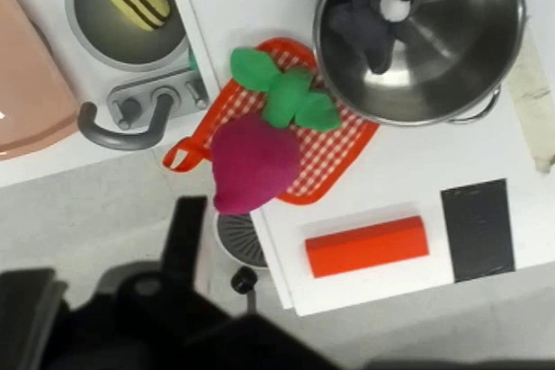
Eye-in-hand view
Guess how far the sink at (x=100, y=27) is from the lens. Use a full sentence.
The camera is separated from the sink at (x=100, y=27) by 822 millimeters.
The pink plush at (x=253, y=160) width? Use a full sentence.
Edge to edge, the pink plush at (x=253, y=160) spans 59 millimeters.
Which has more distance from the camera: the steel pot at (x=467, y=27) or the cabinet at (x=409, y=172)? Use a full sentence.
In this photo, of the cabinet at (x=409, y=172) and the steel pot at (x=467, y=27), the more distant one is the cabinet.
